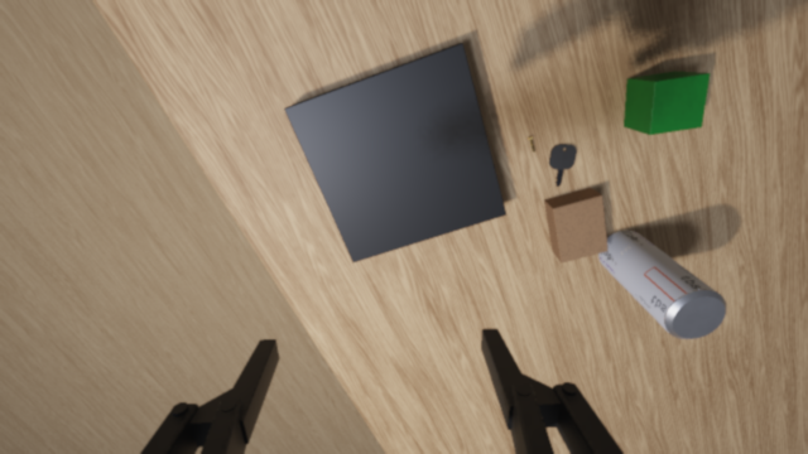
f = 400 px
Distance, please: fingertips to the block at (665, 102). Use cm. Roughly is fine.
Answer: Something like 35 centimeters.
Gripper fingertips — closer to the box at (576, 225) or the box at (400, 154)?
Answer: Looks like the box at (400, 154).
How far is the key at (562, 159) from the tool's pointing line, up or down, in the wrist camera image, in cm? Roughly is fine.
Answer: It's 1 centimeter up.
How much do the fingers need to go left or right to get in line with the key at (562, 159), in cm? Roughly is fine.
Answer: Close to 19 centimeters right.
